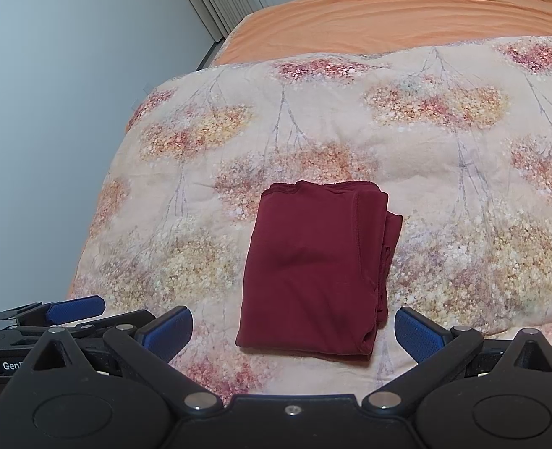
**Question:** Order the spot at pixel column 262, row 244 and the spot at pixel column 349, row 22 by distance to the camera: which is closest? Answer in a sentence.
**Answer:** The nearer to the camera, of the spot at pixel column 262, row 244 and the spot at pixel column 349, row 22, is the spot at pixel column 262, row 244.

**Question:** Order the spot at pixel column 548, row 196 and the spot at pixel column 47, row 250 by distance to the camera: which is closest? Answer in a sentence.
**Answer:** The nearer to the camera, of the spot at pixel column 548, row 196 and the spot at pixel column 47, row 250, is the spot at pixel column 548, row 196.

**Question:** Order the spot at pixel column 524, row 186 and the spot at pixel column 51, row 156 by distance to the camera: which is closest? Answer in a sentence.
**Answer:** The nearer to the camera, of the spot at pixel column 524, row 186 and the spot at pixel column 51, row 156, is the spot at pixel column 524, row 186.

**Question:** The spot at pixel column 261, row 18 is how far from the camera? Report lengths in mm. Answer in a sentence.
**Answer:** The estimated depth of the spot at pixel column 261, row 18 from the camera is 1205 millimeters.

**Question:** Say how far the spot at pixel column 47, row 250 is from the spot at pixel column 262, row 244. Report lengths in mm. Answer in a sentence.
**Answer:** As the crow flies, the spot at pixel column 47, row 250 to the spot at pixel column 262, row 244 is 1277 millimeters.

